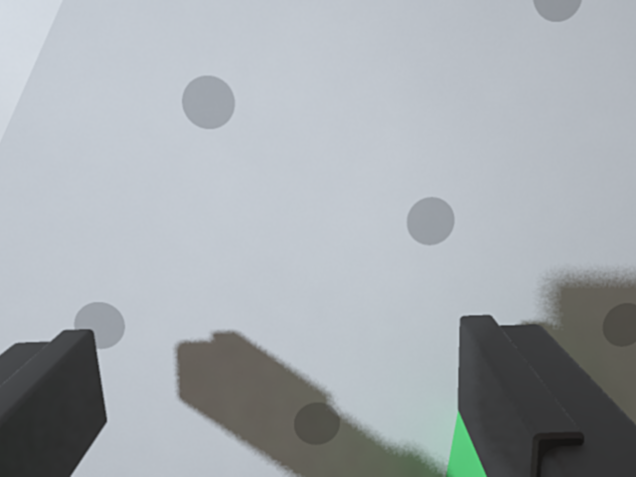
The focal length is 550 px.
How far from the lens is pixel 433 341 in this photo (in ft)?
0.452

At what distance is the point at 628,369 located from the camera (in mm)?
143

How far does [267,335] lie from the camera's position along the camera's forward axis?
0.442 feet

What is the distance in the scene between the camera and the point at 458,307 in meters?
0.137

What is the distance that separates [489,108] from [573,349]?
0.066 metres

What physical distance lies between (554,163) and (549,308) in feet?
0.120

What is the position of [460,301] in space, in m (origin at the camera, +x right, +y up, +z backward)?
(0.036, -0.016, -0.136)

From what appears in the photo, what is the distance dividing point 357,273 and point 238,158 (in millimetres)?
39

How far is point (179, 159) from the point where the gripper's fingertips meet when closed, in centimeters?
5.5

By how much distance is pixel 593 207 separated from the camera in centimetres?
13.4

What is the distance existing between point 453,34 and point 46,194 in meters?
0.099

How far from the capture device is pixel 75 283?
0.425 feet

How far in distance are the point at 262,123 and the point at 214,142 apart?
1.2cm

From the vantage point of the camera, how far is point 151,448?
13.8 centimetres

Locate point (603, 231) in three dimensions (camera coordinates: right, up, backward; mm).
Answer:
(71, 2, -135)

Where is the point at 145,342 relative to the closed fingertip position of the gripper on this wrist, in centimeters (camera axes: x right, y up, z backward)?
(-3.5, -0.1, -3.3)

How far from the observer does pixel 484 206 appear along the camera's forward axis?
132 mm

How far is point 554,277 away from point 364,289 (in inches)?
1.89

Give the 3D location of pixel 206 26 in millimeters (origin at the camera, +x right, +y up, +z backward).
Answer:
(-25, 47, -121)

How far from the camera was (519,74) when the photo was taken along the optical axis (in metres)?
0.127
